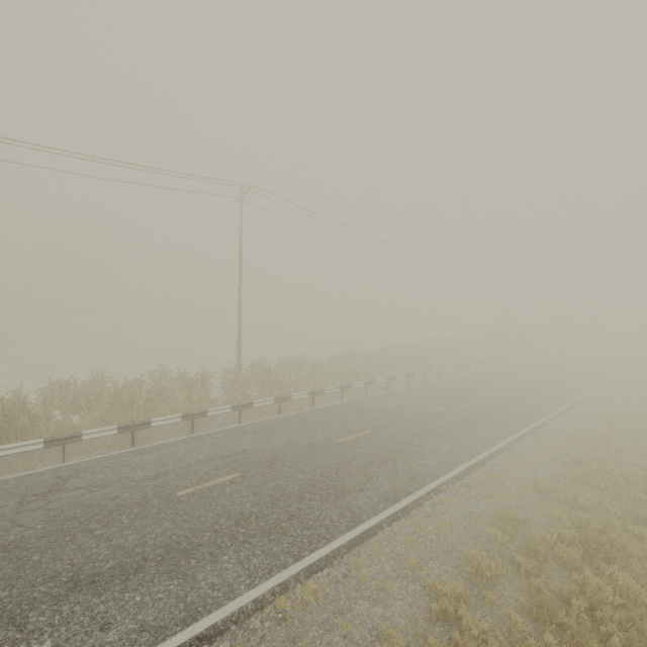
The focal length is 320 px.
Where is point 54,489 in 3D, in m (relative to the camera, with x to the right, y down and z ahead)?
(-7.09, 4.38, 8.52)

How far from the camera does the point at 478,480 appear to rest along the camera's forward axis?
10641 millimetres

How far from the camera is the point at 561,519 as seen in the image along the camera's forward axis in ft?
27.7

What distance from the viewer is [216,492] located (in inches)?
344

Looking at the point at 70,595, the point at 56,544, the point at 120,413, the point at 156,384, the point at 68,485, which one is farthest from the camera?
the point at 156,384

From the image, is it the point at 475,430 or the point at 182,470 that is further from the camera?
the point at 475,430

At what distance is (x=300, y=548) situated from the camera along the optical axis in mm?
7129

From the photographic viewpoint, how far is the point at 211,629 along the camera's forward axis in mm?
5375

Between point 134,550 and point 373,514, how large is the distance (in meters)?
5.49

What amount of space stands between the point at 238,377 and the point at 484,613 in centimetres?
1237

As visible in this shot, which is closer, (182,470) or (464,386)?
(182,470)

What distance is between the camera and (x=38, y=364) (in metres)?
24.6

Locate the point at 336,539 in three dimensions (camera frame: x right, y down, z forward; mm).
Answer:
(292, 4991, 7480)

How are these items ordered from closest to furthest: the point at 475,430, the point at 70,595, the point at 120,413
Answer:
the point at 70,595 < the point at 120,413 < the point at 475,430

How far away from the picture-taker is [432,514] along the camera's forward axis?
8836 mm

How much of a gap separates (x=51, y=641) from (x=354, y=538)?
5563mm

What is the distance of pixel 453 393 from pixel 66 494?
18.6 m

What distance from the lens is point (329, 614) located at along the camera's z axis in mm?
5875

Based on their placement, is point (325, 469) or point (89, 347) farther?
point (89, 347)

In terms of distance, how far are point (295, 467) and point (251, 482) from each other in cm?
153
